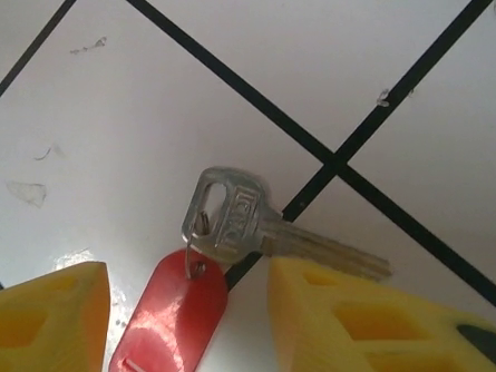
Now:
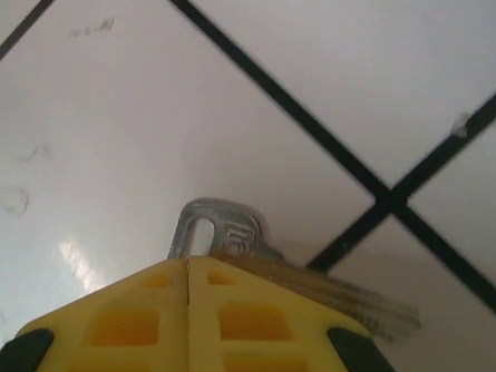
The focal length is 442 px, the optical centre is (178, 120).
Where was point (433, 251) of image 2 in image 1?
[369, 199]
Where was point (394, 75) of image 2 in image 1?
[330, 63]
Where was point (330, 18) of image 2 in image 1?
[278, 23]
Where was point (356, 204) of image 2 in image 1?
[310, 167]
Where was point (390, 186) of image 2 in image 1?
[333, 150]
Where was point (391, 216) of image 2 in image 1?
[337, 176]
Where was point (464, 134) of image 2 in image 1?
[386, 104]
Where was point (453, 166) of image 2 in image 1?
[380, 131]
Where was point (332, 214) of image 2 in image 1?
[291, 178]
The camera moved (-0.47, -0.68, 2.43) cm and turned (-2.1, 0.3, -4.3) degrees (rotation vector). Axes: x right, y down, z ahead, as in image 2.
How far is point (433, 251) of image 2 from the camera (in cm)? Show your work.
Match in image 1: (369, 199)
Lens distortion: small
With the camera's turn undone = (369, 199) rotated by (2.1, -0.3, 4.3) degrees = (359, 196)
Parallax in x = 359 − 433 = -74 px
Pixels from centre = 359 − 178 = 181 px
Depth = (focal length × move right − pixels from centre × move ahead) / parallax = (442 × (-0.47) − 181 × 2.43) / (-74) = (-207.74 − 439.83) / (-74) = -647.57 / (-74) = 8.8 cm
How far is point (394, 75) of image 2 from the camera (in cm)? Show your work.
Match in image 1: (330, 63)
Lens distortion: small
With the camera's turn undone = (330, 63) rotated by (2.1, -0.3, 4.3) degrees = (333, 58)
Parallax in x = 333 − 394 = -61 px
Pixels from centre = 333 − 178 = 155 px
Depth = (focal length × move right − pixels from centre × move ahead) / parallax = (442 × (-0.47) − 155 × 2.43) / (-61) = (-207.74 − 376.65) / (-61) = -584.39 / (-61) = 9.6 cm
